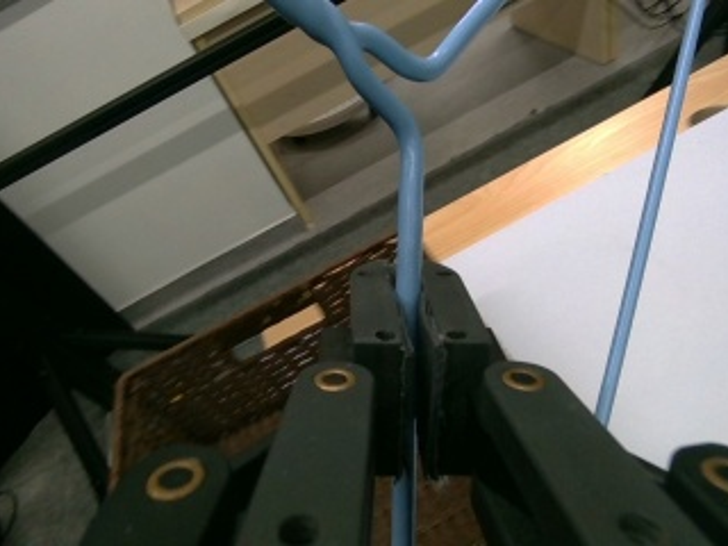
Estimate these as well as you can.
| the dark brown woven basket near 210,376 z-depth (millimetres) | 400 |
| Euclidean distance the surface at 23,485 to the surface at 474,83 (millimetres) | 1879 |
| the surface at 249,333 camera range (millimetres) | 387 |
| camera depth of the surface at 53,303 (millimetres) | 1149 |
